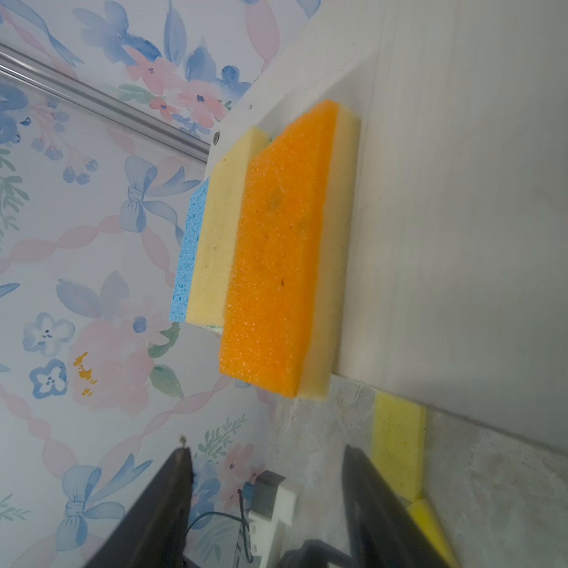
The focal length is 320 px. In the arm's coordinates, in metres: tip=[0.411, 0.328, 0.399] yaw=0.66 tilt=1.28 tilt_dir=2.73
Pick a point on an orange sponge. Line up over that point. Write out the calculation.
Orange sponge: at (279, 256)
Going straight down, the gripper lands at: (343, 467)
Offset right in the picture: about -0.002 m
Offset up in the picture: about 0.075 m
Picture right, in the arm's axes = (cos(yaw), sin(yaw)) = (cos(0.66), sin(0.66)) = (0.790, 0.613)
Picture up, in the arm's axes = (-sin(yaw), cos(yaw)) = (-0.613, 0.790)
Move = offset right * picture right + offset up * picture up = -0.002 * (0.790, 0.613) + 0.075 * (-0.613, 0.790) = (-0.048, 0.058) m
Target = tip + move = (0.411, 0.328) + (-0.048, 0.058) = (0.363, 0.386) m
Length of the move = sqrt((-0.048)^2 + 0.058^2) = 0.075 m
Already lined up (within 0.02 m)? 0.075 >= 0.02, so no
